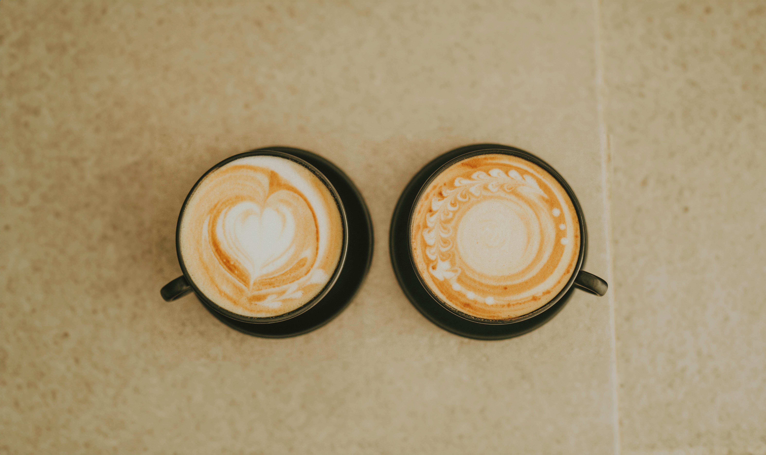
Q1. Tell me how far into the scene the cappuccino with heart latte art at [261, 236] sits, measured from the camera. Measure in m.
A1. 0.242 m

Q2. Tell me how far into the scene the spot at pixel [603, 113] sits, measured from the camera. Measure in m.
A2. 0.311 m

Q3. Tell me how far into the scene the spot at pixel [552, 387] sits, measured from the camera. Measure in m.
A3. 0.303 m

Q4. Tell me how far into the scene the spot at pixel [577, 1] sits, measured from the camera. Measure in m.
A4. 0.314 m

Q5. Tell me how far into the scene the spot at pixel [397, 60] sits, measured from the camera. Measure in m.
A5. 0.309 m

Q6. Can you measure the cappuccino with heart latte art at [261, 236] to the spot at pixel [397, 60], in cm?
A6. 15.7 cm

